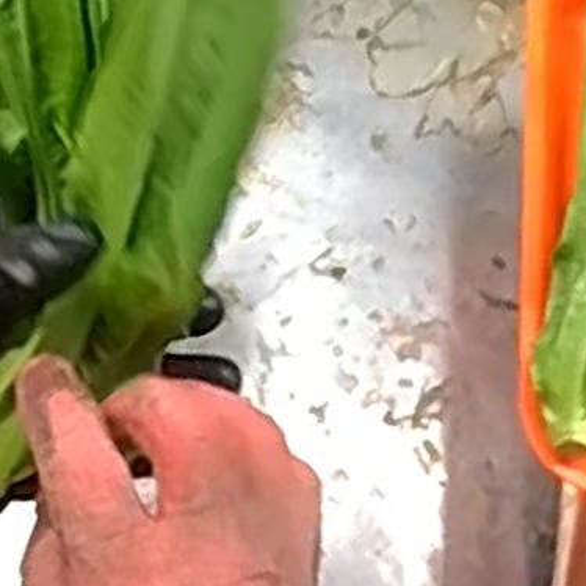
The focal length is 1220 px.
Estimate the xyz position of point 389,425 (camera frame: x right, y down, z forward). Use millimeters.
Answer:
(43, 59, 554)

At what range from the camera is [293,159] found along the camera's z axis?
61.0 cm

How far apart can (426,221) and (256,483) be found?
28.4 centimetres

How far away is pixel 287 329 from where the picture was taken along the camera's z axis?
574 mm

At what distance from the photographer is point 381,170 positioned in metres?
0.610

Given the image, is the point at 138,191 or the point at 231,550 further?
the point at 138,191

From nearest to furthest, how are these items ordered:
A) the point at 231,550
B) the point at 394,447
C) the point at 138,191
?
the point at 231,550
the point at 138,191
the point at 394,447

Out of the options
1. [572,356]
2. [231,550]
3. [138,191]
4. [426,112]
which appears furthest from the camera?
[426,112]

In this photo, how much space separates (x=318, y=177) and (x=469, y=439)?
0.150 metres

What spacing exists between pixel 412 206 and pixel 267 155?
77mm

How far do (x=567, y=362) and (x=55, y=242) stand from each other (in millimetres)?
179

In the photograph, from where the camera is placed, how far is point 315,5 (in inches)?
25.49

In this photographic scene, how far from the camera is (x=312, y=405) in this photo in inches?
21.96

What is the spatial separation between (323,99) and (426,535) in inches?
8.98

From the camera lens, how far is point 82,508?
316 mm

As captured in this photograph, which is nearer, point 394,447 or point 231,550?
point 231,550

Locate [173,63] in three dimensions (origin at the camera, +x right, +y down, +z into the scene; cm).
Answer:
(-3.4, -6.6, 34.4)

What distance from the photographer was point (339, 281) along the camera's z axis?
23.03 inches

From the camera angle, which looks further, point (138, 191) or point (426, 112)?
point (426, 112)

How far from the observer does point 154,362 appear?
0.362m

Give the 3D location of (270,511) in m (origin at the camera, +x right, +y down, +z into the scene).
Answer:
(-0.006, 0.060, 0.337)

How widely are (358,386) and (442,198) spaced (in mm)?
108

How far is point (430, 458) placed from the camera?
54.7 centimetres
